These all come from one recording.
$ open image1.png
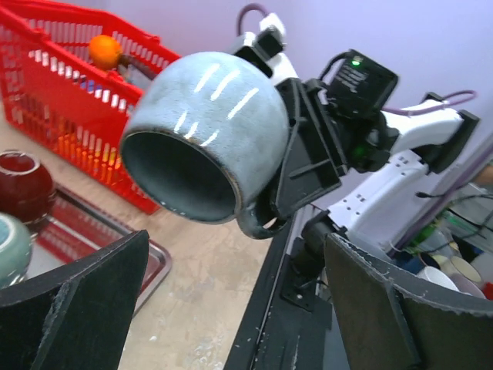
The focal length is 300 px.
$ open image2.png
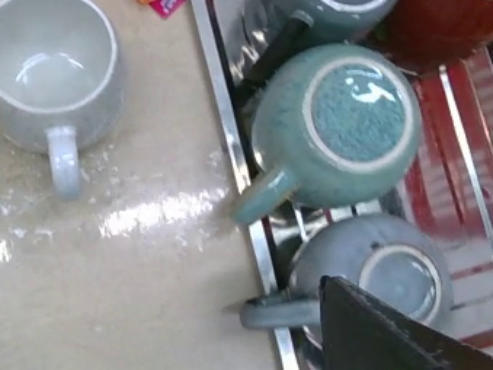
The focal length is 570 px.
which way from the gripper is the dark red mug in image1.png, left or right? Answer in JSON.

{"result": "left"}

